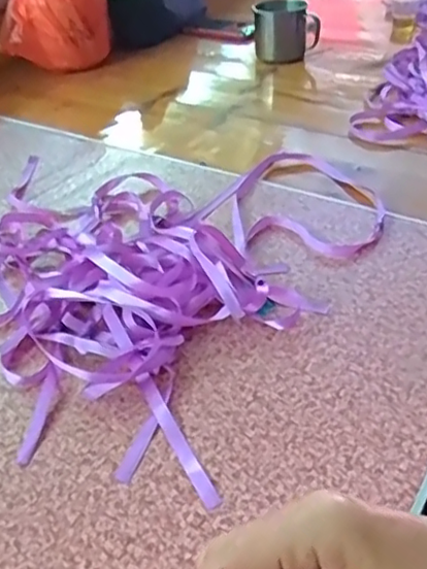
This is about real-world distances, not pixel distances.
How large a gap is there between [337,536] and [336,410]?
0.200m

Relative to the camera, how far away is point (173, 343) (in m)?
0.458

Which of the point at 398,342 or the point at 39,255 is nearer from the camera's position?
the point at 398,342

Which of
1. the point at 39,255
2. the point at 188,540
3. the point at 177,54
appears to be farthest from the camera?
the point at 177,54

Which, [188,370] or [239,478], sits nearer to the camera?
[239,478]

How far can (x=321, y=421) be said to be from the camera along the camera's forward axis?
16.31 inches

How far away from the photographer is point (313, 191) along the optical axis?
0.644 metres

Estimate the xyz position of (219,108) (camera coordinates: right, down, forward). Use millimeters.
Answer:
(7, -229, 805)

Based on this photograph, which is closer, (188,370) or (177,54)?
(188,370)

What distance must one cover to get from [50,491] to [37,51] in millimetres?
743

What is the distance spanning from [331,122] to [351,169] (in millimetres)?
130

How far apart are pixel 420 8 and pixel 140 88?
0.499 metres

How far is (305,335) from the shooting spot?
0.480 meters

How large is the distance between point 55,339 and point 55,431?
8.1 cm

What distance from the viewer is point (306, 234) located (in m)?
0.573

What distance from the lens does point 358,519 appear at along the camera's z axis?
227 mm

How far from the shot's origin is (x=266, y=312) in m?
0.505

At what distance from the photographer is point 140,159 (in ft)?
2.332

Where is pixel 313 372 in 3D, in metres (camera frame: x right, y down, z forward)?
(0.071, 0.063, 0.448)

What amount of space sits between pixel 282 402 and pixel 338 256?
0.583ft

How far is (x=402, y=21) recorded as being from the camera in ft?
3.421

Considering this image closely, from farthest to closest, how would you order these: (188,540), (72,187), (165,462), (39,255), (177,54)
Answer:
(177,54) → (72,187) → (39,255) → (165,462) → (188,540)

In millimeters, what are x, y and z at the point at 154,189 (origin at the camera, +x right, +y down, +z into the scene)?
(-64, -103, 665)
